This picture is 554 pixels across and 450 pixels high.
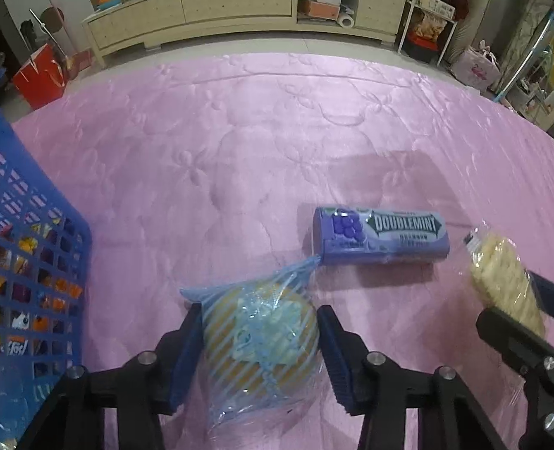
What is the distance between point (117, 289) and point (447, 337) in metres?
0.193

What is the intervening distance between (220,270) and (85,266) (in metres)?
0.087

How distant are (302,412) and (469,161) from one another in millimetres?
228

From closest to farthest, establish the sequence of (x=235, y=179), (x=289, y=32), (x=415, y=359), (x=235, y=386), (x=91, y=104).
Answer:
(x=235, y=386), (x=415, y=359), (x=235, y=179), (x=91, y=104), (x=289, y=32)

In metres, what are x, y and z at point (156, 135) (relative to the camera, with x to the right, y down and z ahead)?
(-0.090, -0.069, 0.168)

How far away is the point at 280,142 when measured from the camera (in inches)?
6.50

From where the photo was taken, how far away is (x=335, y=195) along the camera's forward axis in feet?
0.486

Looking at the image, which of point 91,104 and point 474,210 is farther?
point 91,104

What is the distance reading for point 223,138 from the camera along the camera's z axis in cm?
16.5

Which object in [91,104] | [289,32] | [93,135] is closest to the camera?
[93,135]

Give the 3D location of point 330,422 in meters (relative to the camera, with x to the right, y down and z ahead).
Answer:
(0.029, 0.096, 0.094)

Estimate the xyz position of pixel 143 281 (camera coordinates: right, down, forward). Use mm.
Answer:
(-72, 30, 122)

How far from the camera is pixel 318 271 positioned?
0.127m

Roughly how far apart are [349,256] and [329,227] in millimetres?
17

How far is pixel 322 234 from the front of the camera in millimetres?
116

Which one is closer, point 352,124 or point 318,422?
point 318,422

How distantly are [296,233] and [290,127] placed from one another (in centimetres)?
8.2

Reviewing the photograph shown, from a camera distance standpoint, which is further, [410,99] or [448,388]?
[410,99]

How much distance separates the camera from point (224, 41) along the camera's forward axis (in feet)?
3.375

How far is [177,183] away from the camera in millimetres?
149

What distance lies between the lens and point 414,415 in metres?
0.094

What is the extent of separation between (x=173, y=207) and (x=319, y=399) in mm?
132

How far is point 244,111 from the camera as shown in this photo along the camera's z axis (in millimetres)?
179
